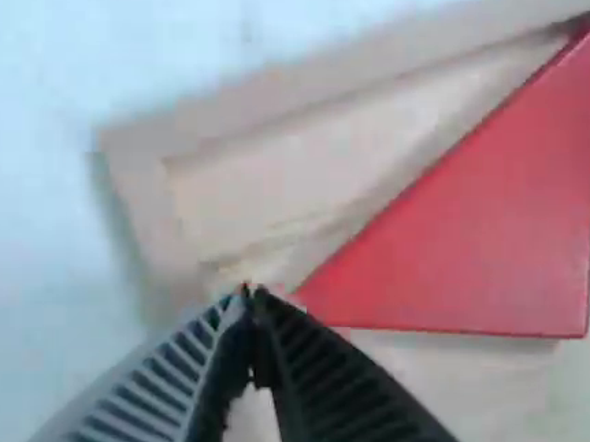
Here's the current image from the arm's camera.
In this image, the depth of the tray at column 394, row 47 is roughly 4.7 inches.
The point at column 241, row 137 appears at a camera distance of 4.5 inches.
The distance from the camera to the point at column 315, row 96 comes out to 4.6 inches.
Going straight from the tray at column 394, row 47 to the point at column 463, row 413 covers 3.0 inches.
